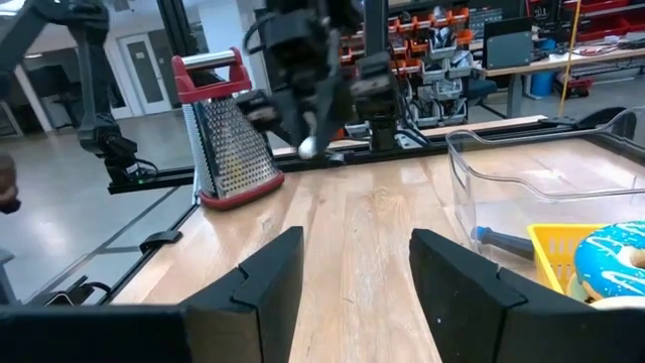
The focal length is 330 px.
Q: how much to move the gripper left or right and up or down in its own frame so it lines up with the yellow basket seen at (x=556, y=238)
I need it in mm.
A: 194 mm to the right; 89 mm down.
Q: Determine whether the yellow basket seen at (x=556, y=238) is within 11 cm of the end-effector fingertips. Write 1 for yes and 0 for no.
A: 0
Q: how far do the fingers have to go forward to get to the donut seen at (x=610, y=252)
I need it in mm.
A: ~105 mm.
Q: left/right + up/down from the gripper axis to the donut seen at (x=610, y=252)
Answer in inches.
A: 7.7 in to the right; 2.9 in down.
